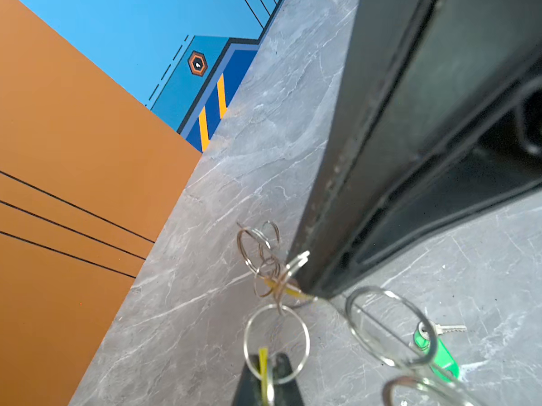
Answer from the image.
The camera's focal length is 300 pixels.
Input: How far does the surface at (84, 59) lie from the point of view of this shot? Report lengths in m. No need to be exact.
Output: 0.47 m.
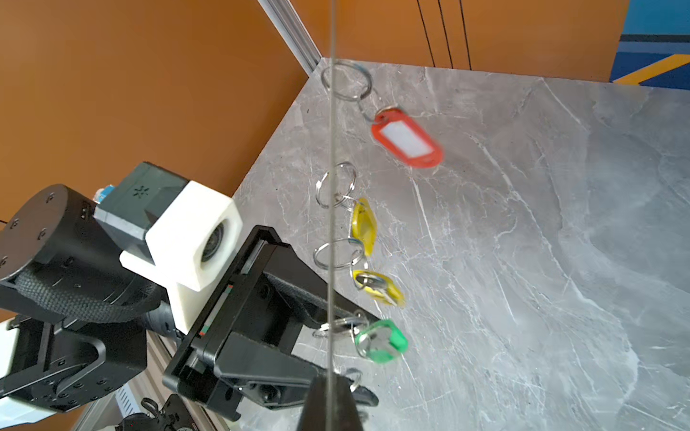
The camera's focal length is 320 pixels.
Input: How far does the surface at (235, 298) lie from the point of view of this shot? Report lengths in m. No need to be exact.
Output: 0.18 m.
